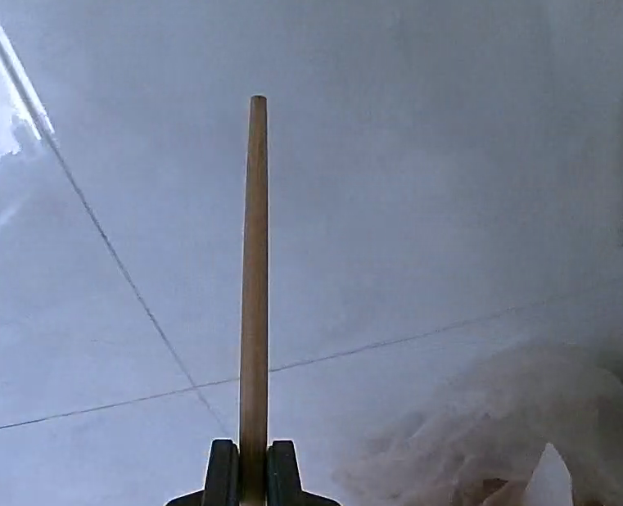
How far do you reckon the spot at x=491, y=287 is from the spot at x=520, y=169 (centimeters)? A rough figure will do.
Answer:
7
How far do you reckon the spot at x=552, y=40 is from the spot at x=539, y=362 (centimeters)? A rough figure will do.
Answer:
18
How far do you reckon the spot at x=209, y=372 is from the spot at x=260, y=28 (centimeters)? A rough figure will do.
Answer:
19
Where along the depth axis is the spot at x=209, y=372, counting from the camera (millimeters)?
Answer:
283
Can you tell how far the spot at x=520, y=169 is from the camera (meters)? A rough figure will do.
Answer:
0.23
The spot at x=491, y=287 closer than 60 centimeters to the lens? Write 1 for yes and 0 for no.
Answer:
1
